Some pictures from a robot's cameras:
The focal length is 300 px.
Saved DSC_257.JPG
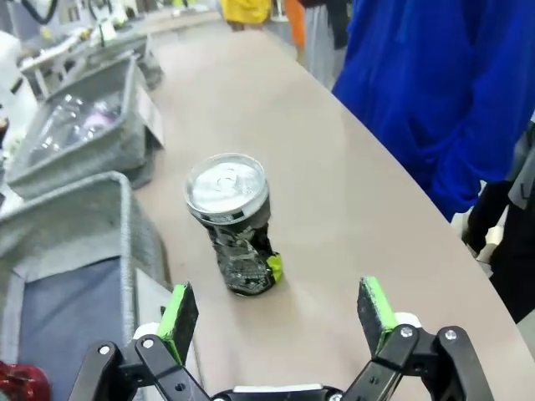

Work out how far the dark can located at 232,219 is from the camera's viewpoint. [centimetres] 18.3
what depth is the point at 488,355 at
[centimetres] 20.1
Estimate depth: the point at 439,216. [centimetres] 32.1
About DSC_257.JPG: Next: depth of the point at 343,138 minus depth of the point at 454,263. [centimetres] 16.5
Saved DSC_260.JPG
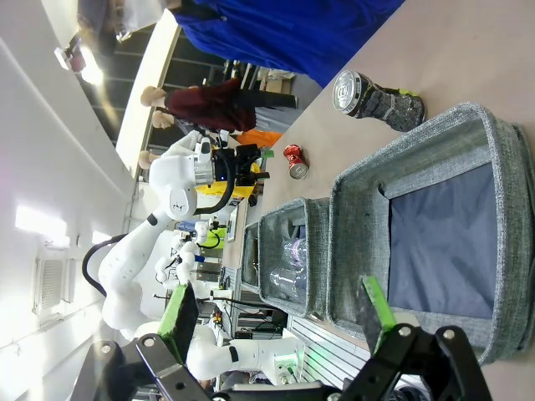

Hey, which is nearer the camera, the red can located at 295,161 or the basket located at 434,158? basket
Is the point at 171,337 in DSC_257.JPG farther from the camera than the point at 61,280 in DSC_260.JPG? no
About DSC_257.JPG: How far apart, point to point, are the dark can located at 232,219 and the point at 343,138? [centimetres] 31.0
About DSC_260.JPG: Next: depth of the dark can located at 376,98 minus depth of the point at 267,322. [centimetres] -219.3
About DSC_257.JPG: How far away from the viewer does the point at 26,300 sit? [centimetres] 26.4
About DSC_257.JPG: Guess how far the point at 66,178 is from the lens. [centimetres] 34.0
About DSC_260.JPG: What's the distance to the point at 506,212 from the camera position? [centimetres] 17.5
